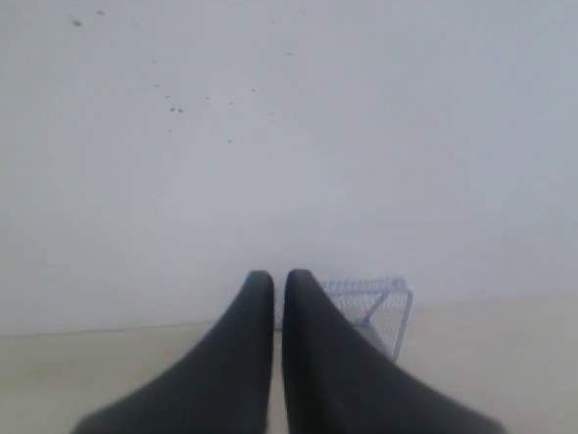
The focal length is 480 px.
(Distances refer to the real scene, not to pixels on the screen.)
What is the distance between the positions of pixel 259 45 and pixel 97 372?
1.492ft

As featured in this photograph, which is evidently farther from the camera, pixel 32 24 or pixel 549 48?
pixel 549 48

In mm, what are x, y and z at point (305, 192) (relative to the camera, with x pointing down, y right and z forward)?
(-35, 23, 678)

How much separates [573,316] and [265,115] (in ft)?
2.16

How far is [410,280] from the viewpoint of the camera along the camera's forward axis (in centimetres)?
81.2

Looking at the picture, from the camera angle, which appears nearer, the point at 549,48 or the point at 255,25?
the point at 255,25

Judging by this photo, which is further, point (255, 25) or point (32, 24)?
point (255, 25)

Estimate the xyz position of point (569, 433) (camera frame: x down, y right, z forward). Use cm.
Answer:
(26.9, 34.9, 62.1)

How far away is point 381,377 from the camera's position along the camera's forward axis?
0.07 m

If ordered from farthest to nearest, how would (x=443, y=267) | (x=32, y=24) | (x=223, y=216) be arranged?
(x=443, y=267), (x=223, y=216), (x=32, y=24)

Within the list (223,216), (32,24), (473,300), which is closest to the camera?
(32,24)

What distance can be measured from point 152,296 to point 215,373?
647 millimetres

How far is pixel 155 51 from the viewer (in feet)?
1.79

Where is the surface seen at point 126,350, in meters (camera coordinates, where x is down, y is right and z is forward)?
(0.181, -0.220, 0.662)

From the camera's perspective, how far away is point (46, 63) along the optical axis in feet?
1.71

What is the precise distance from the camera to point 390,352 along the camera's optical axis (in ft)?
2.36

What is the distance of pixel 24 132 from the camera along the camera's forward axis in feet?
1.78

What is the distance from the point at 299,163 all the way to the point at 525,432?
1.439ft

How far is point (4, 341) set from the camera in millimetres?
651

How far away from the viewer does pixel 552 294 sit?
3.024ft

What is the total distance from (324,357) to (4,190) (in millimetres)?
594

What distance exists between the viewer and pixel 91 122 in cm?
55.9

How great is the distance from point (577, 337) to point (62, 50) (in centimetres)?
86.2
